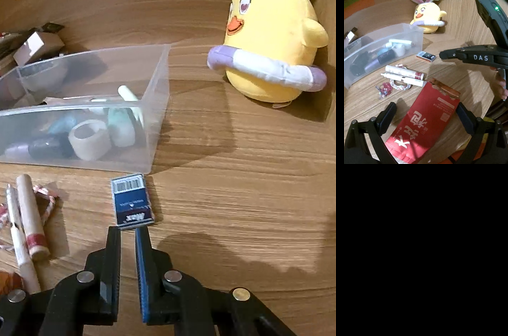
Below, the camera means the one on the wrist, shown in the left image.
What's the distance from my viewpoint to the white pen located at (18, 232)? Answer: Looks like 0.135 m.
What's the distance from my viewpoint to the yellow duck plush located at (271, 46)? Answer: Looks like 0.192 m.
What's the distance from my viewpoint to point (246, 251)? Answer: Looks like 0.140 m.
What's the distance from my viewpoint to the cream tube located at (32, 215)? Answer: Looks like 0.145 m.
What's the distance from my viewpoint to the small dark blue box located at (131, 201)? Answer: Looks like 0.166 m.
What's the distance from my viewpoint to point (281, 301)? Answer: Looks like 0.112 m.
